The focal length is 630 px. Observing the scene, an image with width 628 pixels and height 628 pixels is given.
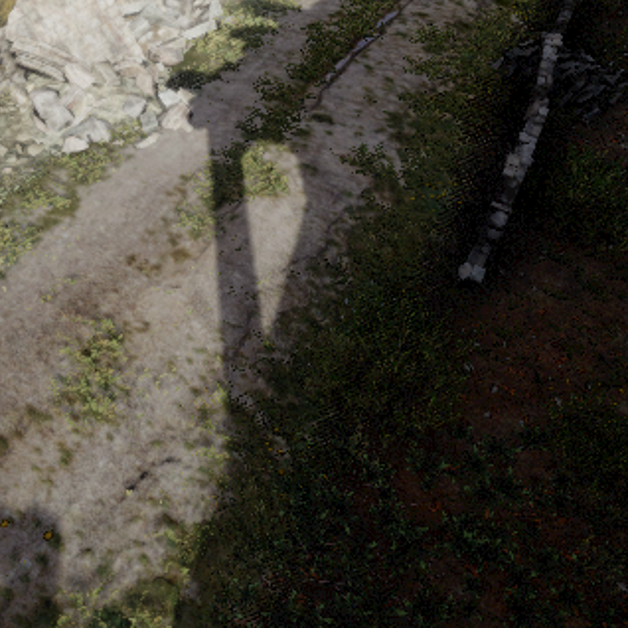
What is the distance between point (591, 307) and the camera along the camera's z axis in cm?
816

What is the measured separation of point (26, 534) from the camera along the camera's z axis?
5.16 meters

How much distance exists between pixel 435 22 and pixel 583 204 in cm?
513

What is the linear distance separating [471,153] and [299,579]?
6.45 meters

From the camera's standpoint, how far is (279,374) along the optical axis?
6614mm

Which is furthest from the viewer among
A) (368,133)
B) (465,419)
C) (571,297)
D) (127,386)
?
(368,133)

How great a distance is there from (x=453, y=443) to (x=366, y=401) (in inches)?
34.9

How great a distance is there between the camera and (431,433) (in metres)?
6.71

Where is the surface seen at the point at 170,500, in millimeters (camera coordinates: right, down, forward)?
(-1270, 1572, 5592)

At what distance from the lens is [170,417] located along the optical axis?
606cm

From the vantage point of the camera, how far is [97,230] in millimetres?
7192

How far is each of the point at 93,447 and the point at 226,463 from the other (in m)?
1.21

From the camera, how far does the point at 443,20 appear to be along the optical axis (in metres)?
11.8

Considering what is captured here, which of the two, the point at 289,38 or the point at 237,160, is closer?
the point at 237,160

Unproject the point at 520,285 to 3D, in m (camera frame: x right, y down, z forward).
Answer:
(2.35, -0.42, 8.17)

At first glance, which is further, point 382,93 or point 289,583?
point 382,93

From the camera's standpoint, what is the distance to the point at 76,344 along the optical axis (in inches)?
248

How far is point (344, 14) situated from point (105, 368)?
857cm

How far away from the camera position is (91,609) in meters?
4.95

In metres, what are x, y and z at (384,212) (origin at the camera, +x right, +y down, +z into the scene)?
(0.84, -1.35, 8.36)

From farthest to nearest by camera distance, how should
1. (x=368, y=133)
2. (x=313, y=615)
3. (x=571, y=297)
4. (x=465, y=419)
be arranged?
(x=368, y=133), (x=571, y=297), (x=465, y=419), (x=313, y=615)

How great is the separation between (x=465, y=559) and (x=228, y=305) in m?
3.15

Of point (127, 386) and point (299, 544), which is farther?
point (127, 386)
